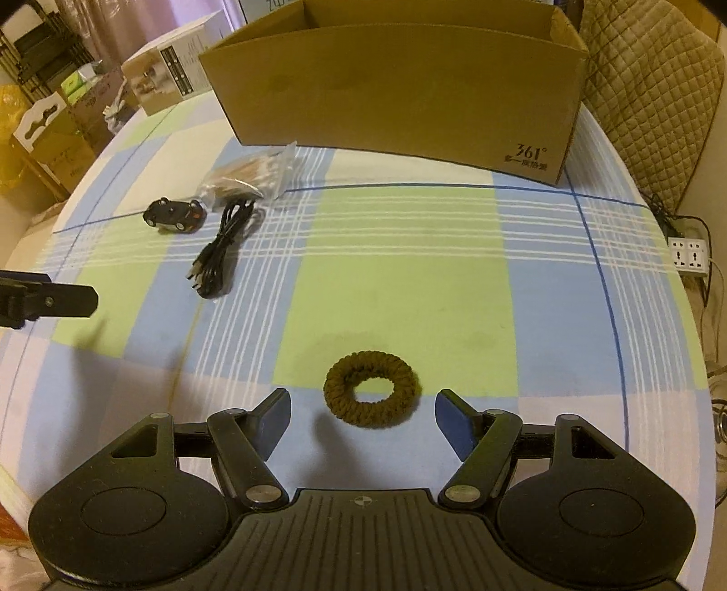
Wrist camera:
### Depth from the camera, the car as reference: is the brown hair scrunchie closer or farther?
closer

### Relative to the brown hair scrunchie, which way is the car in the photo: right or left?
left

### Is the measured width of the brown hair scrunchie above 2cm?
Yes

